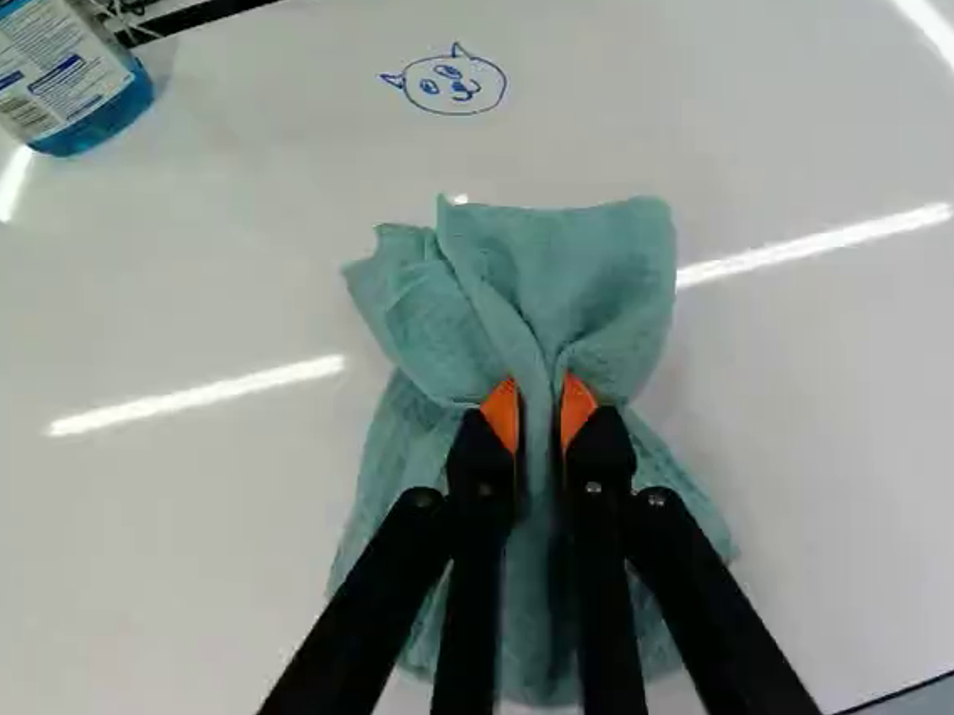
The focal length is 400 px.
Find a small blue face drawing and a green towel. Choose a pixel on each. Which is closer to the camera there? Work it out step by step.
Small blue face drawing: pixel (456, 83), depth ≈ 31.3 cm
Green towel: pixel (529, 296), depth ≈ 17.1 cm
Depths: 17.1 < 31.3
Closer to the camera: green towel
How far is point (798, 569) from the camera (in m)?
0.175
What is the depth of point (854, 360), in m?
0.207
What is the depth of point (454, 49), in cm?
32.7
